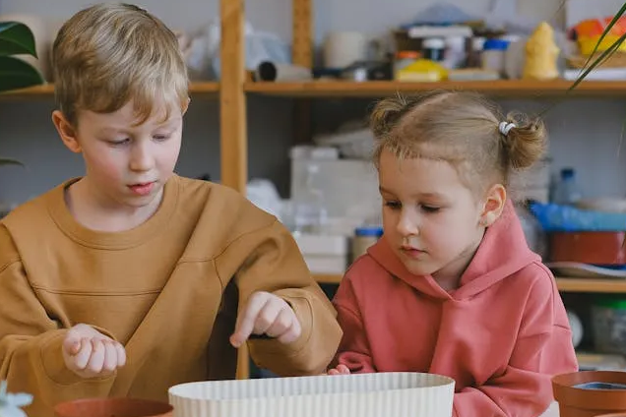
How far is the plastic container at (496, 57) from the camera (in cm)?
278.7
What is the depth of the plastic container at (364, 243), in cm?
279.9
